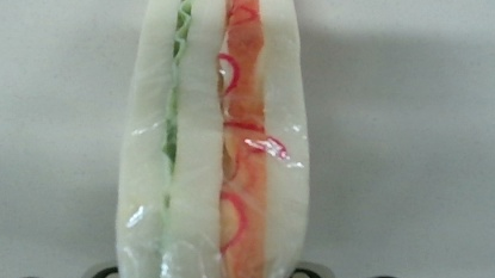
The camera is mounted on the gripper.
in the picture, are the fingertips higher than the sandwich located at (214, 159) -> no
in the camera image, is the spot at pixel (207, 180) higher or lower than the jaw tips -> higher
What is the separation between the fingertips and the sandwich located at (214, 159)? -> 6.6 cm
